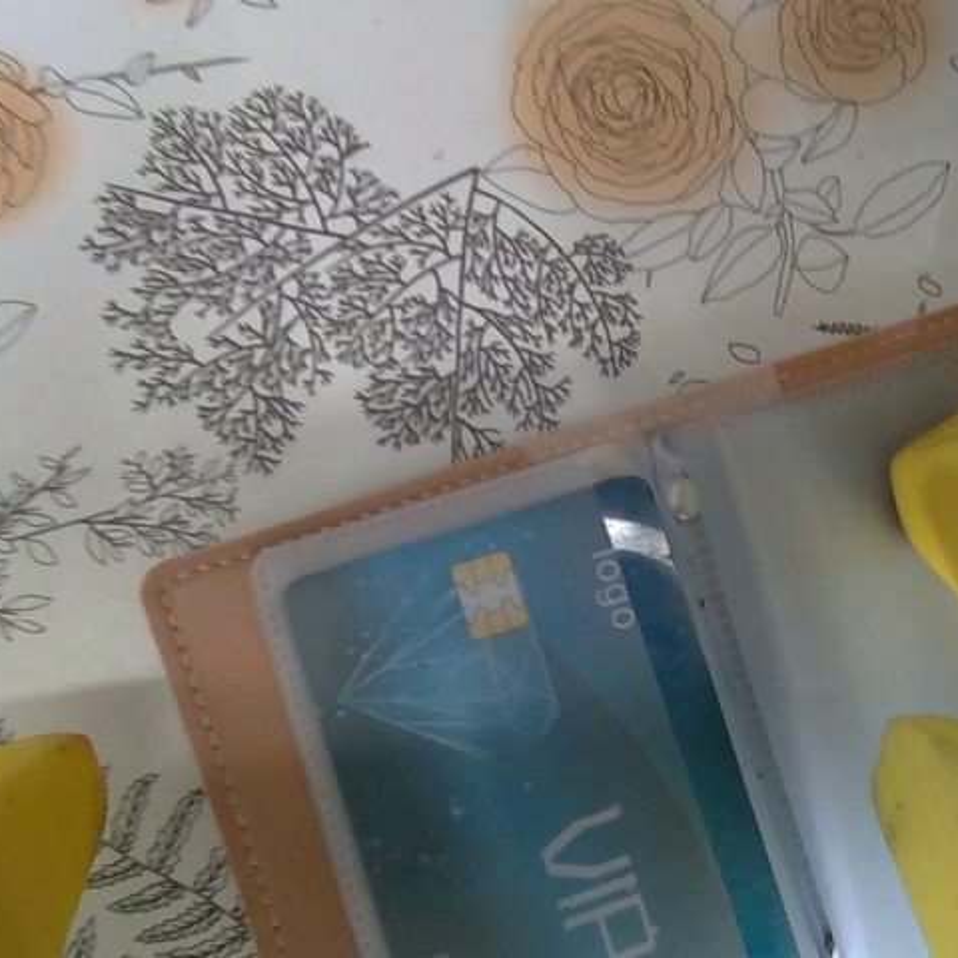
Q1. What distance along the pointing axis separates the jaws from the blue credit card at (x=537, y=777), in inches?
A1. Roughly 0.4 in.

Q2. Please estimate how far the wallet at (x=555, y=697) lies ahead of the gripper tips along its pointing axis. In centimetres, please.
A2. About 1.5 cm, forward only.

